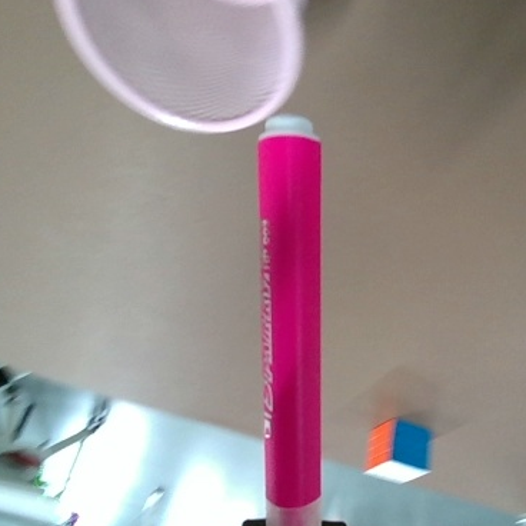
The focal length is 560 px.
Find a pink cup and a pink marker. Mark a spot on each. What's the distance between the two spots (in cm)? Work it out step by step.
Pink cup: at (179, 57), depth ≈ 25.1 cm
Pink marker: at (290, 318), depth ≈ 12.4 cm
Gap across the image ≈ 13.8 cm
Depth gap = 25.1 - 12.4 = 12.7 cm
Total distance = √(gap across the image² + depth gap²) = √(13.8² + 12.7²) = 18.8 cm
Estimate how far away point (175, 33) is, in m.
0.256
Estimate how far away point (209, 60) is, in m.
0.253
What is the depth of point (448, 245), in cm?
42.1
